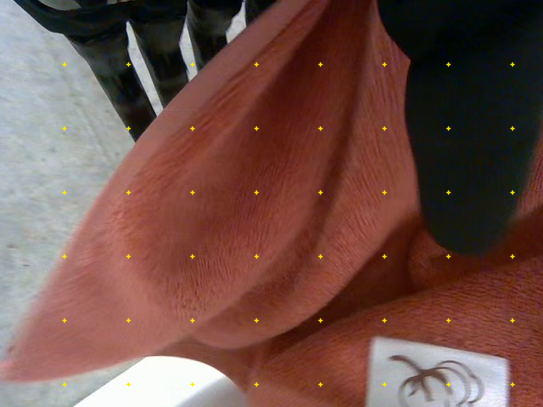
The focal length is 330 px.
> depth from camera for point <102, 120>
Depth: 0.486 meters.
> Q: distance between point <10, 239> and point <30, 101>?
It's about 0.189 meters.
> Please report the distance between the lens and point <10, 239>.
0.410 meters or so.
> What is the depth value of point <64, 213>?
It's about 0.441 meters away.
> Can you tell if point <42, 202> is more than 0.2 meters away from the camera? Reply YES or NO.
YES
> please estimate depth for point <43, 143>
Point <43, 143> sits about 0.447 meters away.
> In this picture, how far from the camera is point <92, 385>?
Approximately 0.419 meters.
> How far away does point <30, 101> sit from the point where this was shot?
Roughly 0.450 meters from the viewpoint.
